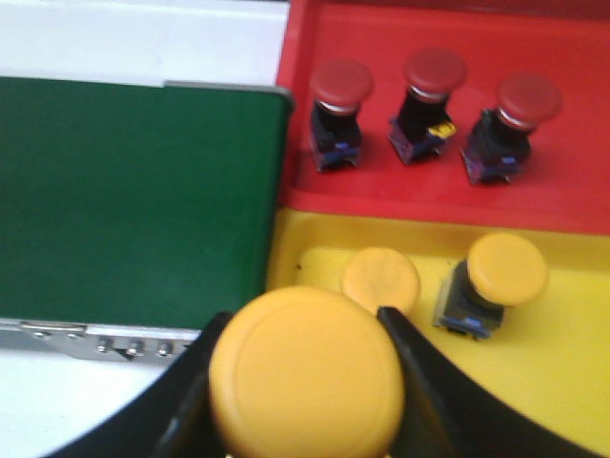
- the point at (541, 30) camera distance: 42 cm.
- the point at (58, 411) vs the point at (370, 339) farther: The point at (58, 411).
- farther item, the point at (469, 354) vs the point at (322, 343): The point at (469, 354).
